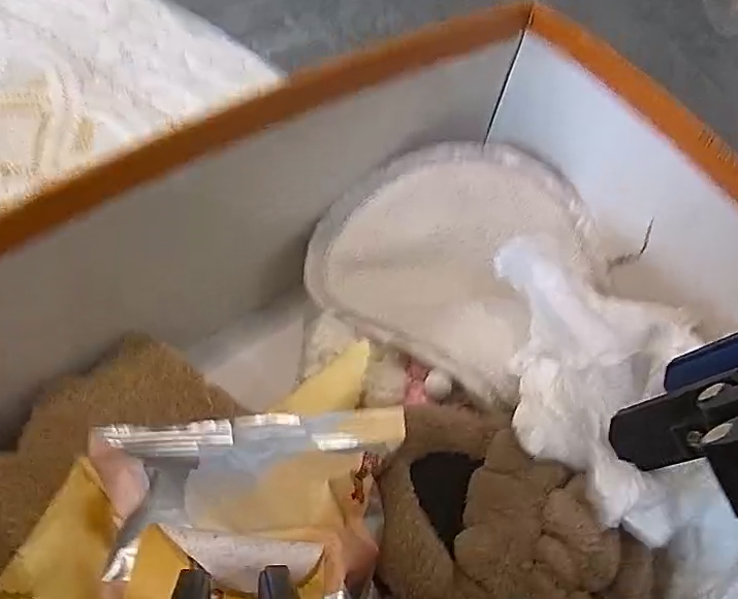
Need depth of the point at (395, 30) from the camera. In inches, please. Roughly 47.1 inches.
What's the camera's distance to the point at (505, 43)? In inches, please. Roughly 11.2 inches.
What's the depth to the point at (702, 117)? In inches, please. Roughly 49.5 inches.
